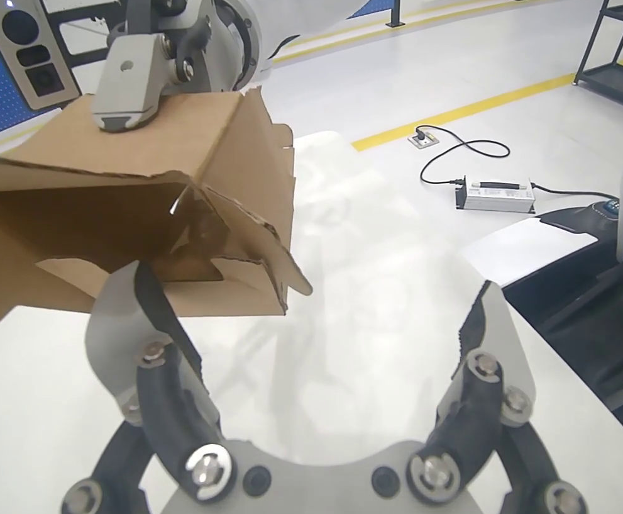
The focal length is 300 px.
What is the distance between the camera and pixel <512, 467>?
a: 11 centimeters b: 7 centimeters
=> b
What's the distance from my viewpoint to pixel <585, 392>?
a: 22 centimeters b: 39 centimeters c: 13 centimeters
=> a
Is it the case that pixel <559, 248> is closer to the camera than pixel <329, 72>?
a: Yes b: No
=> a
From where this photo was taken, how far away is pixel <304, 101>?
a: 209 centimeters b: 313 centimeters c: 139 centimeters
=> a
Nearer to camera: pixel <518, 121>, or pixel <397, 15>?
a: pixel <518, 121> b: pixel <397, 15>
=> a
